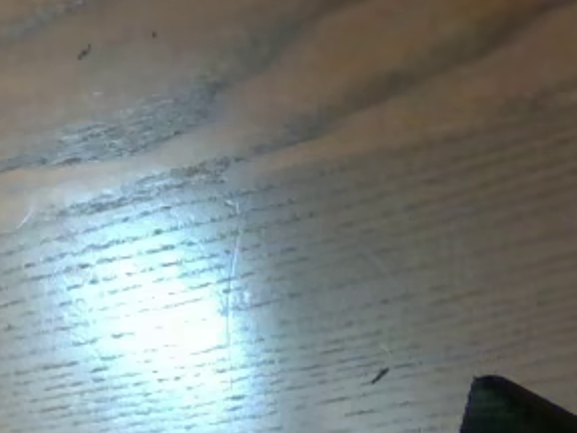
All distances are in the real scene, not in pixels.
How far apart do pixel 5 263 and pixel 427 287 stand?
4.49 inches

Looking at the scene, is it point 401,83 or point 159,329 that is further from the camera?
point 159,329

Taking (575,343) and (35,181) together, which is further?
(575,343)

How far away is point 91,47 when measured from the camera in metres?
0.15

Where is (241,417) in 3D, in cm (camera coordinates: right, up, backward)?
(-1.5, -6.0, -19.7)

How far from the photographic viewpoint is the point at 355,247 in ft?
0.57

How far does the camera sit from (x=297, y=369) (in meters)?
0.19

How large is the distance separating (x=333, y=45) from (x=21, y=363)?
127 mm

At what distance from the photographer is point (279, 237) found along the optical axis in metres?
0.17

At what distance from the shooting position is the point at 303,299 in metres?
0.18

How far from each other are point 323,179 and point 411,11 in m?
0.04

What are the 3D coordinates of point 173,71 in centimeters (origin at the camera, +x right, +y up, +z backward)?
(-2.7, 3.5, -15.2)

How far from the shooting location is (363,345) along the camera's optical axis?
0.618 feet

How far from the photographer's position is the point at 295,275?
0.18m

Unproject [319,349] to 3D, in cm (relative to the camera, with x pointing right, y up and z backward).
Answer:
(0.8, -3.7, -18.8)

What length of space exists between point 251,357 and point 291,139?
6.6 cm

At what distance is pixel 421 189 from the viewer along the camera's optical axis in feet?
0.56

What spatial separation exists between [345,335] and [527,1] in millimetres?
94

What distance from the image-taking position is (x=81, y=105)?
0.505 ft

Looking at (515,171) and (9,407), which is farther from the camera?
(9,407)

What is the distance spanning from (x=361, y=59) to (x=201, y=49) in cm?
3.7
